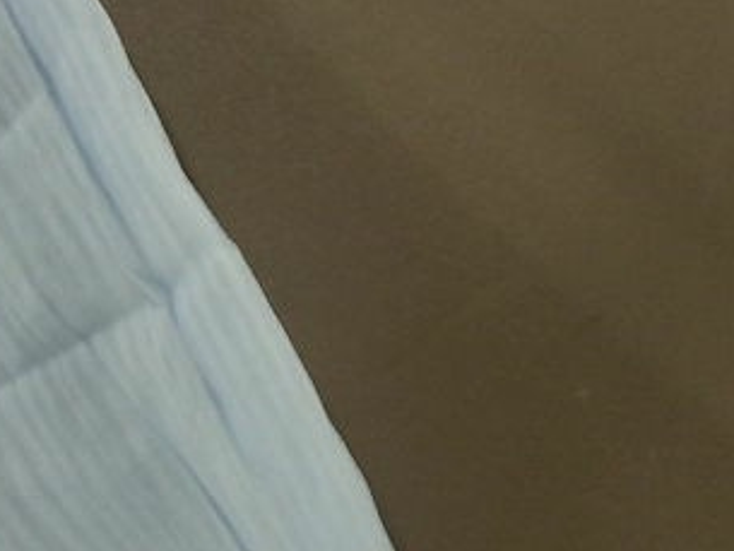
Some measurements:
Prompt: Work out how far pixel (417, 135) is from the camera's viewpoint. Use millimeters. Tell me briefly.
Response: The camera is separated from pixel (417, 135) by 205 mm.

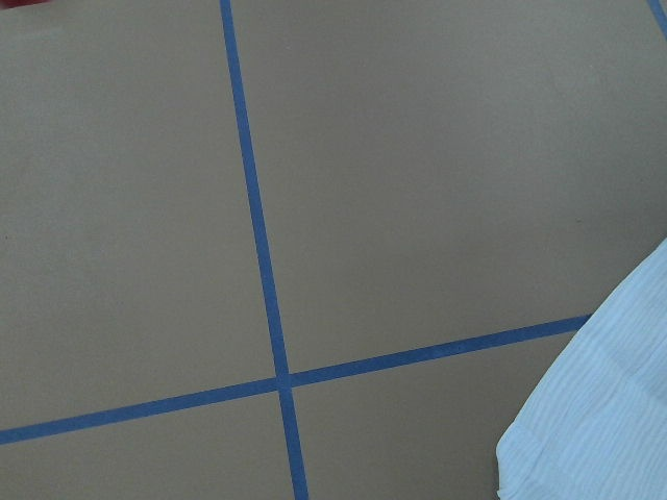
Prompt: Work out how far pixel (381, 300) is from the camera's viewpoint. Use millimeters. Tell me briefly.
Response: The camera is separated from pixel (381, 300) by 382 mm.

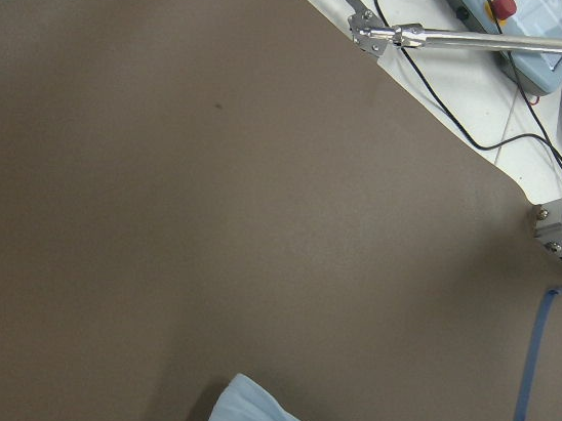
Prompt: Work out how far pixel (96, 5) is from the camera's viewpoint. Use millimeters. Tell me briefly.
Response: The camera is separated from pixel (96, 5) by 258 mm.

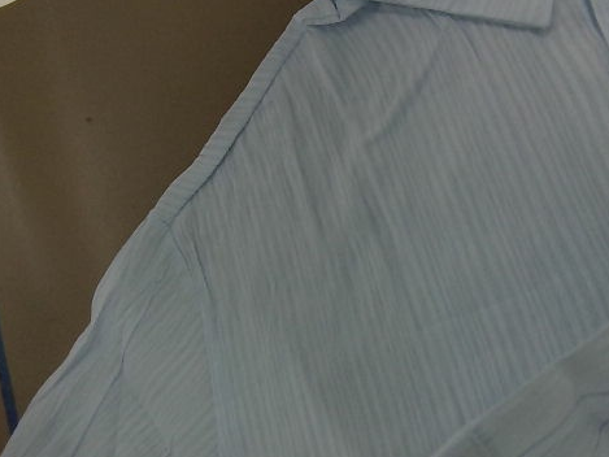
Prompt: Work out how far pixel (199, 349) is from the camera's viewpoint. Use millimeters. Tell me briefly.
Response: The camera is separated from pixel (199, 349) by 333 mm.

